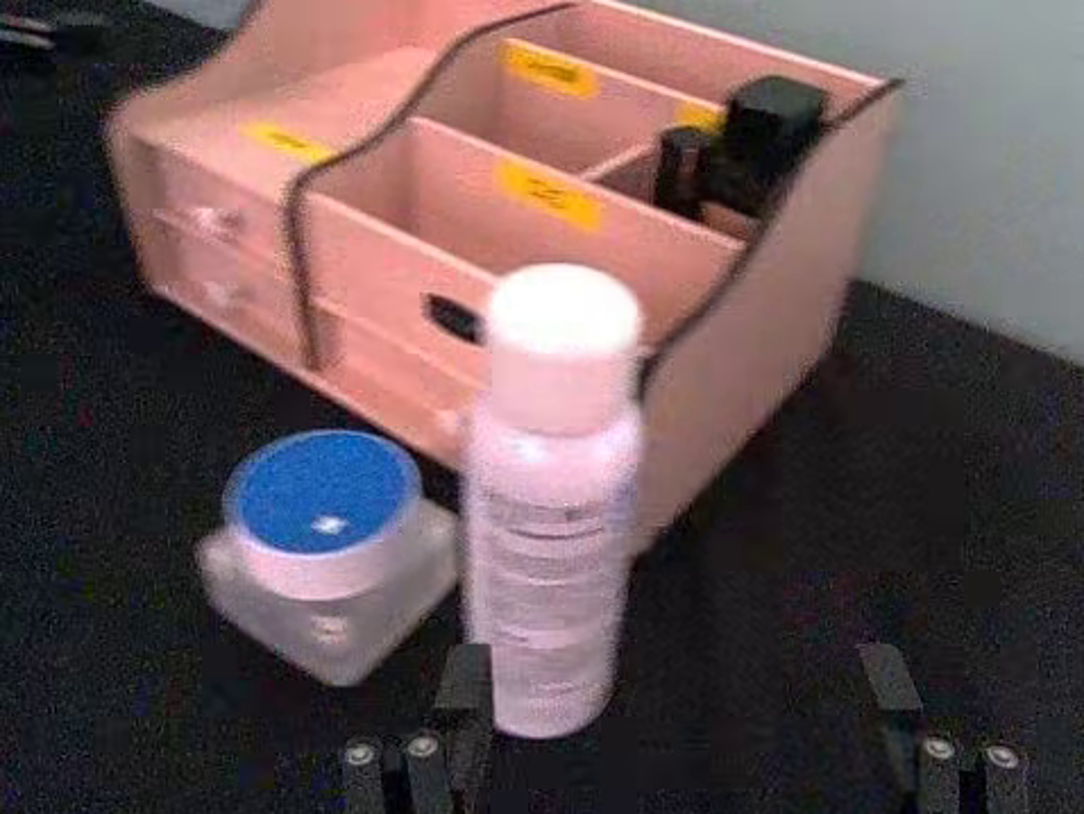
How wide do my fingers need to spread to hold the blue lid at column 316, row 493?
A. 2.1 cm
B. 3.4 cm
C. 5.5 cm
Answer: C
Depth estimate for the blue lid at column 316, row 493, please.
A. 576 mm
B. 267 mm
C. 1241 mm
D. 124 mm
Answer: B
